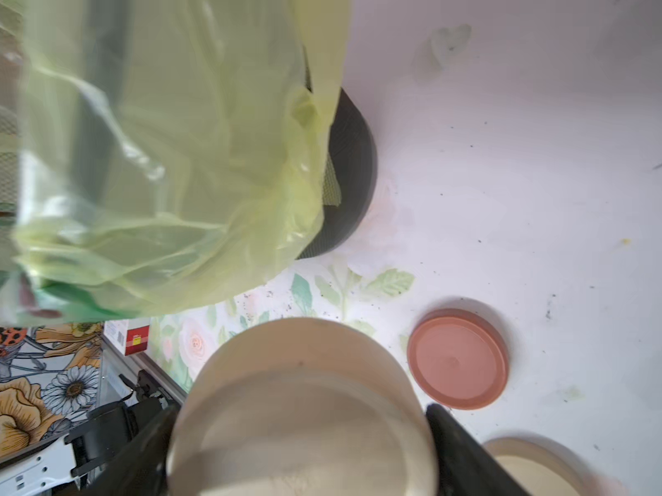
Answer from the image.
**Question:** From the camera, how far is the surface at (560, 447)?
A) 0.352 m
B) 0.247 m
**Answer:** B

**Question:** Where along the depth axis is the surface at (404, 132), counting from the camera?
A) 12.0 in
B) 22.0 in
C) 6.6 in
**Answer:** A

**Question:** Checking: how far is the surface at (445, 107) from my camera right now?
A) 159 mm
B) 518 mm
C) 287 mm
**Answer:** C

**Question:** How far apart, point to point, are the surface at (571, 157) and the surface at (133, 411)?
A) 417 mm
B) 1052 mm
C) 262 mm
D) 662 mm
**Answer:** D

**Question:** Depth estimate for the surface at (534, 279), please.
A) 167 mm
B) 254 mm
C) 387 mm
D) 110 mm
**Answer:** B

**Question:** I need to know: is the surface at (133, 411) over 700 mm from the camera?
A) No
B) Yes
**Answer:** A

